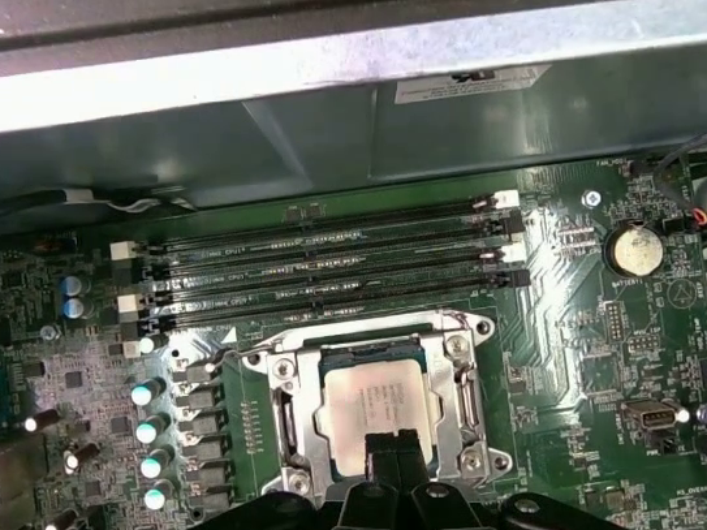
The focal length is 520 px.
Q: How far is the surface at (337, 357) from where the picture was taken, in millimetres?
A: 207 millimetres.
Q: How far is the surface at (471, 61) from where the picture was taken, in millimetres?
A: 63 millimetres.
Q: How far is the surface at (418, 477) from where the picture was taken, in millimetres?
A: 124 millimetres.
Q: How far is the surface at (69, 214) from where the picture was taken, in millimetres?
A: 192 millimetres.
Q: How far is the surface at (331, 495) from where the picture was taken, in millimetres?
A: 201 millimetres.
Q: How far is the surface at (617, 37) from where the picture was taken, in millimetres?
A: 63 millimetres.
